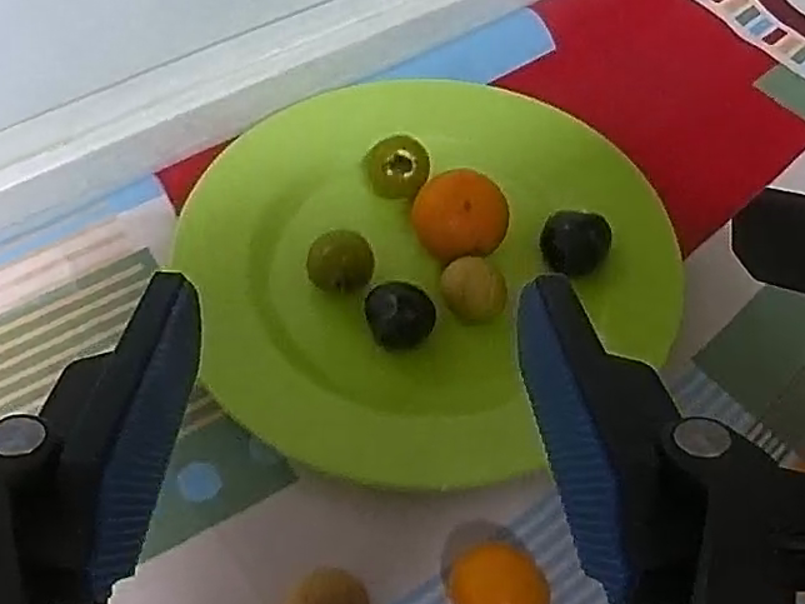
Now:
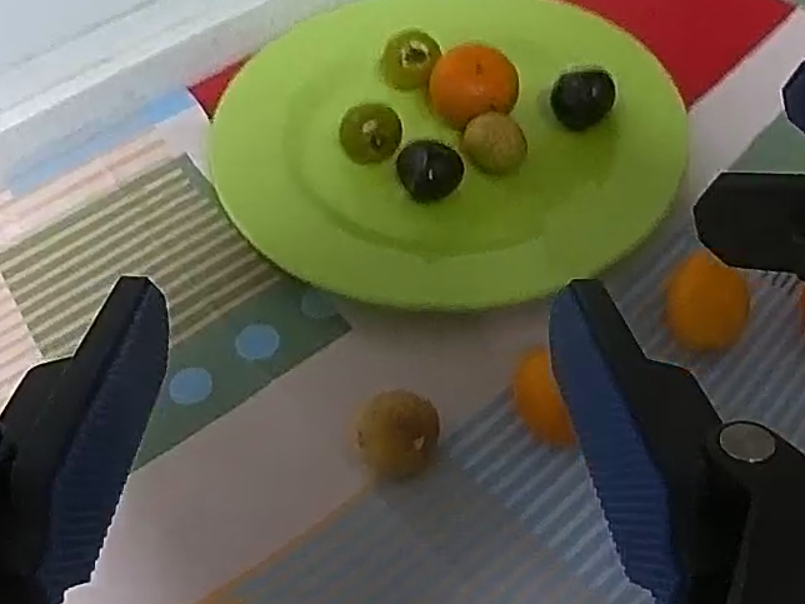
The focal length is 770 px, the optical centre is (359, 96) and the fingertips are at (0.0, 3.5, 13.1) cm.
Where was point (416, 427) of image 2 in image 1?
out of view
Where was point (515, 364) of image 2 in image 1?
[455, 551]
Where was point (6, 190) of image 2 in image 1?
out of view
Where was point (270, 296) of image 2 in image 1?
[217, 432]
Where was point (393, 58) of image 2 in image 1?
[377, 162]
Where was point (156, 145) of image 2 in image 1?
[118, 237]
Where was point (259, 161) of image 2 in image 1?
[222, 271]
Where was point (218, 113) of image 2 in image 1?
[186, 206]
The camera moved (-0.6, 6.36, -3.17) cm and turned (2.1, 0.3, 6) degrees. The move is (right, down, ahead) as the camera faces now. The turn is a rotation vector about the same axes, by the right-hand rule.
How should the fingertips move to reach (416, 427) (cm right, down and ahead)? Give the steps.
Match in image 1: out of view, so can't triangulate
Depth by eye ≈ 22.6 cm
Right of the camera ≈ 1.8 cm
Down from the camera ≈ 10.4 cm
From the fingertips = (right, down, depth) − fingertips = (1.8, 10.4, 22.6) − (0.0, 3.5, 13.1) = (1.8, 6.9, 9.5) cm
Between the fingers? no
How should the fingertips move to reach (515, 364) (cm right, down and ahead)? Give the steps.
Match in image 1: (455, 551)
Lens distortion: too large to triangulate
Depth by eye ≈ 26.4 cm
Right of the camera ≈ 5.7 cm
Down from the camera ≈ 9.7 cm
From the fingertips = (right, down, depth) − fingertips = (5.7, 9.7, 26.4) − (0.0, 3.5, 13.1) = (5.7, 6.2, 13.3) cm
Between the fingers? no
